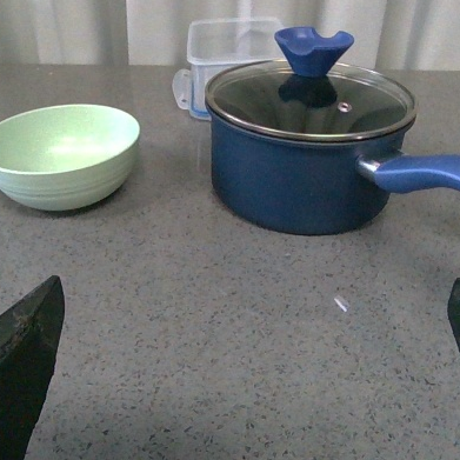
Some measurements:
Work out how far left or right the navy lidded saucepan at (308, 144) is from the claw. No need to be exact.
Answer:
right by 6 centimetres
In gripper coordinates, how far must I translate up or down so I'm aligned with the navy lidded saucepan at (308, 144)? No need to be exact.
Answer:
down by 7 centimetres
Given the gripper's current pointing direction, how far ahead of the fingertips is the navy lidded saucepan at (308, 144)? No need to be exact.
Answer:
22 centimetres
